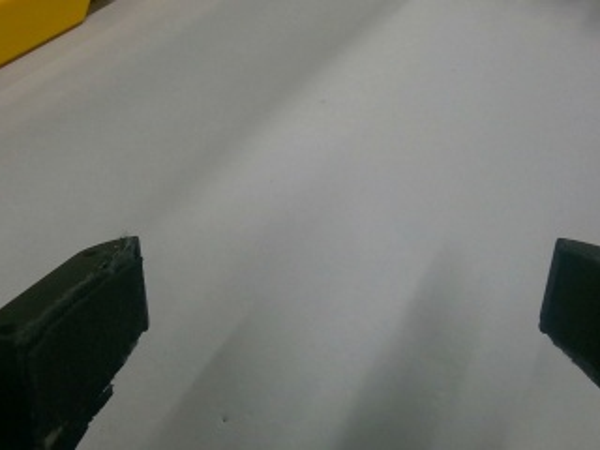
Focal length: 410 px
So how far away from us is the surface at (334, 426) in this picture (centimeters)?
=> 11.6 centimeters
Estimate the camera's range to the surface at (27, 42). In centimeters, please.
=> 18.8 centimeters
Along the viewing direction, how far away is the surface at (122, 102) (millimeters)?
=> 180 millimeters
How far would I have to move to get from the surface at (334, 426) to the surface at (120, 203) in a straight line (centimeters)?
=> 10.7 centimeters
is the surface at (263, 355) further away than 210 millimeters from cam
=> no
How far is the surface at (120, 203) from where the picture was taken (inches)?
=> 6.0 inches
